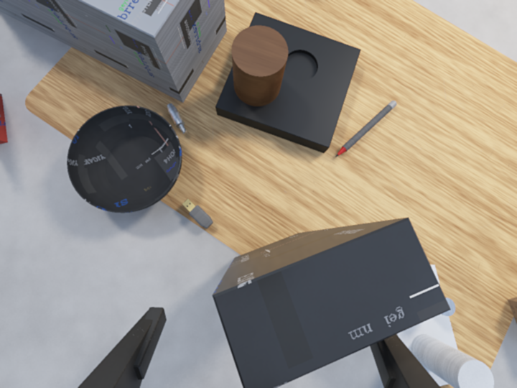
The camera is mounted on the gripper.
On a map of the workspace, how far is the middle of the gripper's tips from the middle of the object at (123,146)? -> roughly 172 millimeters
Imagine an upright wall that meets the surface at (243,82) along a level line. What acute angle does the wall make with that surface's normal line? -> roughly 90 degrees
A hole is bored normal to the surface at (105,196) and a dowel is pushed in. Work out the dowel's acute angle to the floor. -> roughly 44 degrees
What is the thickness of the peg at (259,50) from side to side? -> roughly 51 millimeters
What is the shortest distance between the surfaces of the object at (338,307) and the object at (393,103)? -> roughly 94 millimeters
